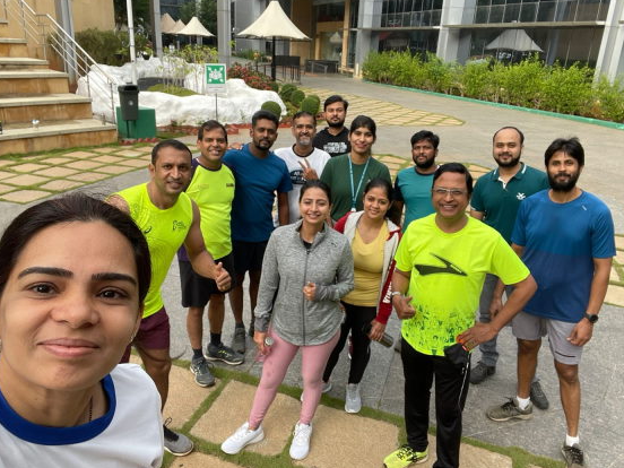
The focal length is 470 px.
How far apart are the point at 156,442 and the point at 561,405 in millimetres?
2733

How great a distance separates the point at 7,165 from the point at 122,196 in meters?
6.74

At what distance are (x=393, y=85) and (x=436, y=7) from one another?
4.68 m

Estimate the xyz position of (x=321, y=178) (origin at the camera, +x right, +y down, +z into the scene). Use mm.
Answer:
(71, -412, 3400)

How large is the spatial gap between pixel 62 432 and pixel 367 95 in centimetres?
1951

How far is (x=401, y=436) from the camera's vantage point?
2.68 metres

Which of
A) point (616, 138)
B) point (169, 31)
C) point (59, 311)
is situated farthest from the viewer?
point (169, 31)

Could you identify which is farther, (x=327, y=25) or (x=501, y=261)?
(x=327, y=25)

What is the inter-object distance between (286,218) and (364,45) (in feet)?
89.7

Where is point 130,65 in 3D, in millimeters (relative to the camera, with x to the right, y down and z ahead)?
(-5328, -4974, 13586)

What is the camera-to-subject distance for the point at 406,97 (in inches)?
746

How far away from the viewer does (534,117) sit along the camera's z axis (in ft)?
49.5

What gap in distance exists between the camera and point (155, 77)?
15980mm

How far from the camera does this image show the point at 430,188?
10.3 feet

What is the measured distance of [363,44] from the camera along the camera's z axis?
28026 millimetres

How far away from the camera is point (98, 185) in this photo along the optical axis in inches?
268

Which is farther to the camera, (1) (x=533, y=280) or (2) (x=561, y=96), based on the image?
(2) (x=561, y=96)

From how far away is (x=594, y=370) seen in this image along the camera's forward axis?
331 cm

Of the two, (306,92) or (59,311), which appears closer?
(59,311)

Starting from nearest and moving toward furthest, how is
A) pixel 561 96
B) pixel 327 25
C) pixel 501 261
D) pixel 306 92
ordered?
1. pixel 501 261
2. pixel 561 96
3. pixel 306 92
4. pixel 327 25

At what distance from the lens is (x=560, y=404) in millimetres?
2972

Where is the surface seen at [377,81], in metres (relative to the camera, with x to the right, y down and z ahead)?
(3.49, -8.16, 24.63)

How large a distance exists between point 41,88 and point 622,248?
36.3 feet
